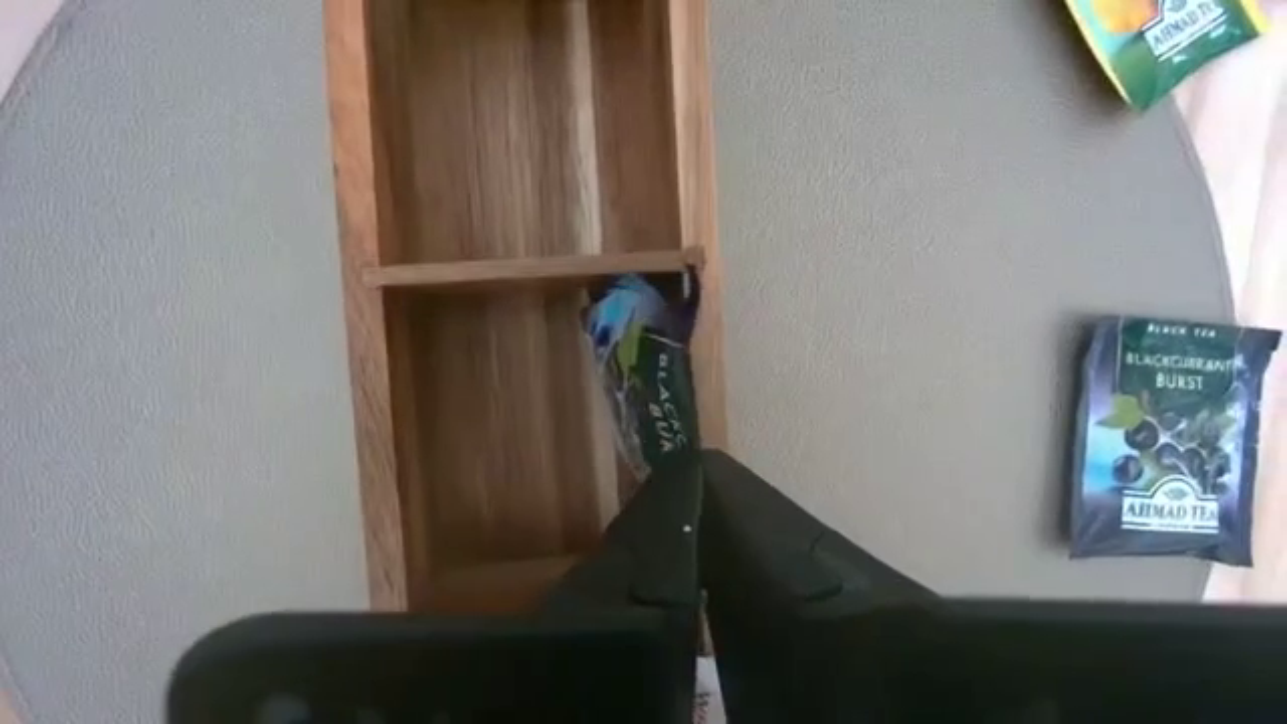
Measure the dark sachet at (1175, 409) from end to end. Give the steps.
Actual size ≈ 7.3 cm
Opposite edges: (1162, 554), (1184, 322)
Size in pixels = √((1184 - 1162)² + (554 - 322)²) = 233 px
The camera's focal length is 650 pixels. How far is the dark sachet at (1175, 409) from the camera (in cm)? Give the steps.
Distance from the camera = focal length × actual size / size in pixels = 650 × 7.3 / 233 = 20.4 cm
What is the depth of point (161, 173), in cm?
17.3
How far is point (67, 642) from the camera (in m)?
0.175
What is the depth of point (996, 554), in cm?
20.4
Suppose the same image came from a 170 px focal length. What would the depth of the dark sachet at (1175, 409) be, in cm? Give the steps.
Distance from the camera = focal length × actual size / size in pixels = 170 × 7.3 / 233 = 5.3 cm
